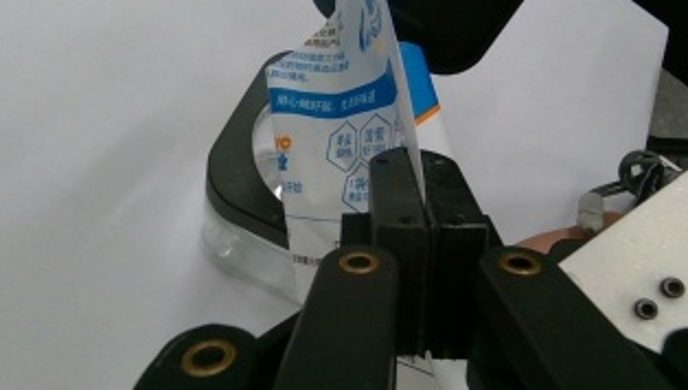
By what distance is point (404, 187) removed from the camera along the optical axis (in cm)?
9.5

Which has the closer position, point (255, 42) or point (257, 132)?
point (257, 132)

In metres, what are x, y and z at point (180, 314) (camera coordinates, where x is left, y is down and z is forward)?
(0.071, 0.052, 0.212)

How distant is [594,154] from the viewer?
331 mm

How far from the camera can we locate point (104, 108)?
0.788 ft

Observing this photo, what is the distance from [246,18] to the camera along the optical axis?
289 millimetres

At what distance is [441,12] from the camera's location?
170 mm

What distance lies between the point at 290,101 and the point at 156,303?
0.391 ft

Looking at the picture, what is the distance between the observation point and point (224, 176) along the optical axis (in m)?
0.157

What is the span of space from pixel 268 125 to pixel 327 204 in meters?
0.043

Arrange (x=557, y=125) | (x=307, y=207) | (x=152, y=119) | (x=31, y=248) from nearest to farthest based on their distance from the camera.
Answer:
(x=307, y=207)
(x=31, y=248)
(x=152, y=119)
(x=557, y=125)

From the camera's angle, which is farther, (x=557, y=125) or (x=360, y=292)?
(x=557, y=125)

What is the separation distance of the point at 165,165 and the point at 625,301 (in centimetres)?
20.6

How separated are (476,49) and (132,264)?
0.172 metres

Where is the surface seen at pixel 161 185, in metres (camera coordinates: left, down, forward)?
(0.088, -0.005, 0.233)

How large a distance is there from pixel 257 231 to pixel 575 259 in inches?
3.86

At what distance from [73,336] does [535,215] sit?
0.252m

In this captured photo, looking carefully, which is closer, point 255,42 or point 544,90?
point 255,42

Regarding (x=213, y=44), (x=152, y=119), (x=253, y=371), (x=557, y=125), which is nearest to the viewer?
(x=253, y=371)

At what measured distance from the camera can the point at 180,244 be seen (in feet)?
0.736

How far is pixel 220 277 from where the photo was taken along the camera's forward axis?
0.223m

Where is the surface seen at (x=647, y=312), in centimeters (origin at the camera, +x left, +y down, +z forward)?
(-6.5, 2.5, 9.9)

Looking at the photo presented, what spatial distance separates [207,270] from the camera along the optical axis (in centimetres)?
22.3
